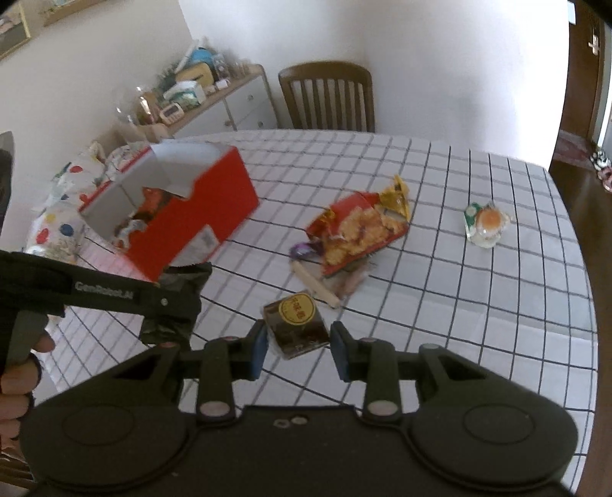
lens-to-small brown packet at 296,323 distance	13.7 cm
measured depth of pixel 150,331	18.1 cm
lens-to-pixel 398,438 distance	4.7 cm
camera-to-pixel 377,56 distance	83.0 cm
the small brown packet at 296,323 / pixel 425,48 distance	106.8 cm
pixel 398,438 ↔ pixel 150,331 distance	18.7 cm
pixel 357,356 or pixel 71,374 farther away	pixel 71,374
depth to pixel 425,48	72.3 cm
